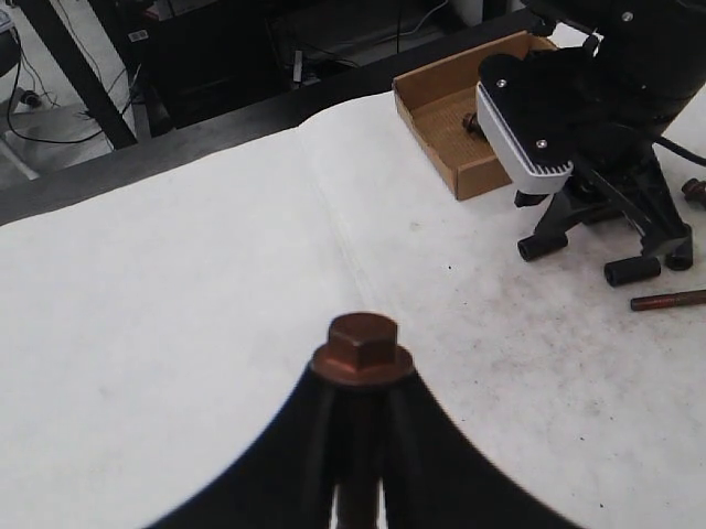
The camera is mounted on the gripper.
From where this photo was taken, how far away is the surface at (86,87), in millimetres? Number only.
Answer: 1306
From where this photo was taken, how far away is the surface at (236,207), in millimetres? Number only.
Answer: 526
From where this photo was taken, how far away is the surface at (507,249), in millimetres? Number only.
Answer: 443
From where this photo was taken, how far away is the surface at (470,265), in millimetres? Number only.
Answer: 439
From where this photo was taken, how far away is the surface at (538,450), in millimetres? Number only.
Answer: 343
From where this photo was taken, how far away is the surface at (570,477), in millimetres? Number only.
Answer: 330
